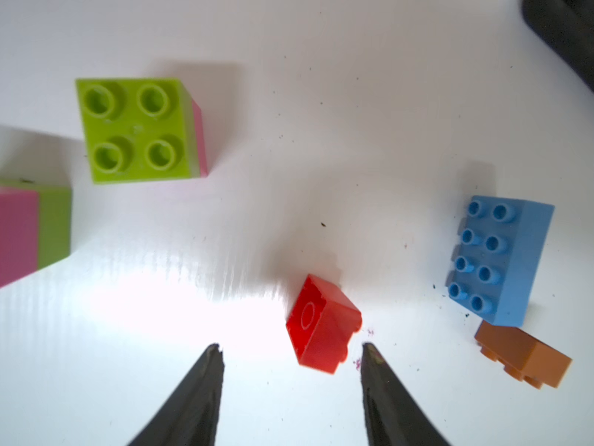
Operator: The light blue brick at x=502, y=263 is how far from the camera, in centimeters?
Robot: 14
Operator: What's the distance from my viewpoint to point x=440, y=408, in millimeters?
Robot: 183
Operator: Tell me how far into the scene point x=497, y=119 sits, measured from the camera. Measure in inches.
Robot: 6
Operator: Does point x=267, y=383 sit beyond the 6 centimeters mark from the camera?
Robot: yes
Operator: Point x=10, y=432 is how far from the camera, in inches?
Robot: 5
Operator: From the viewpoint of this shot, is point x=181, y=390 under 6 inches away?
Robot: yes
